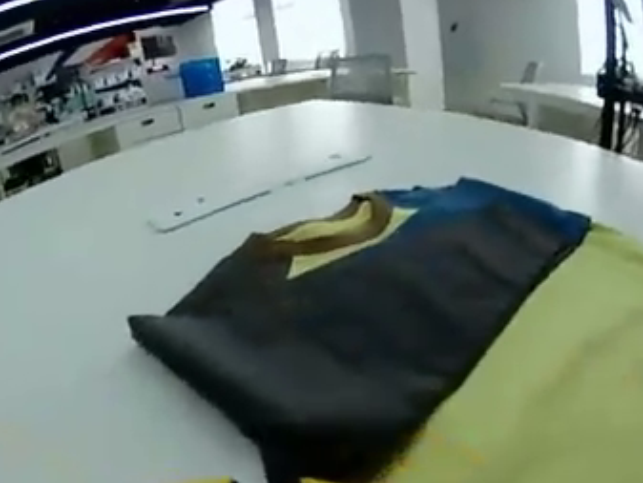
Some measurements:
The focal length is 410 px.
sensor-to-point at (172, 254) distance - 0.32 metres
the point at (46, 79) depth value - 5.03 metres
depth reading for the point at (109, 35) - 5.61 metres
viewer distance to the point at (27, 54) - 4.79 metres
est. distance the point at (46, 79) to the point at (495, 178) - 6.94 metres
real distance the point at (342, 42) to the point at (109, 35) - 3.87 metres
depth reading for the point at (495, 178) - 0.45 metres
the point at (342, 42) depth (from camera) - 5.33 metres
